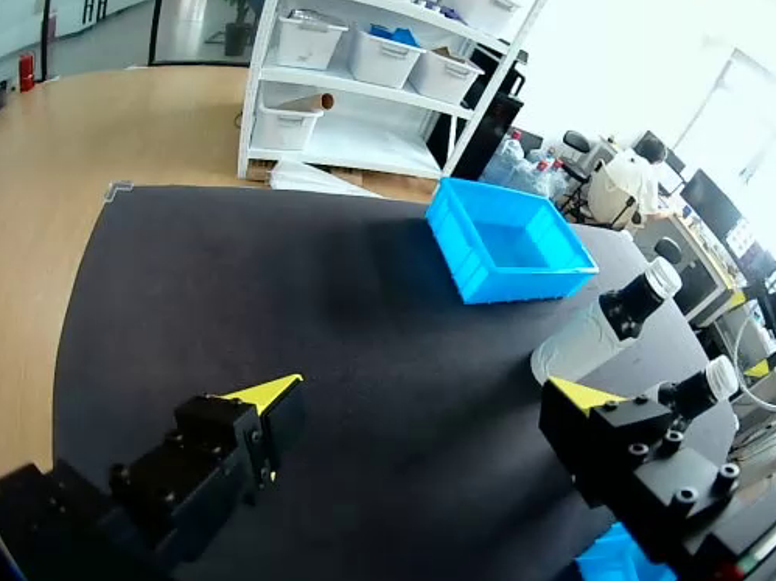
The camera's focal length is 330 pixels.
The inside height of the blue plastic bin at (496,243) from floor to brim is 6.7 cm.
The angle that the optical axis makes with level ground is 49°.
